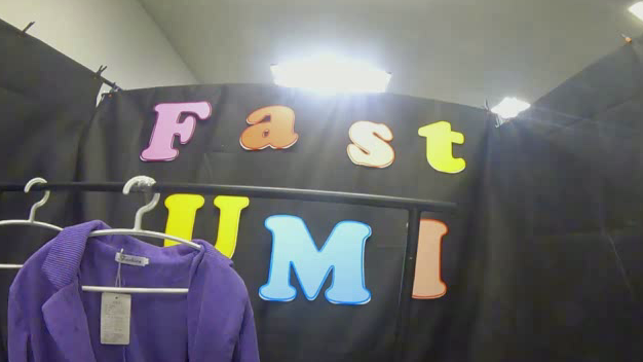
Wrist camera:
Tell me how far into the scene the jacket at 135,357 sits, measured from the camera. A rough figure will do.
roughly 38 cm

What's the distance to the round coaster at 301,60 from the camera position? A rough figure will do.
not visible

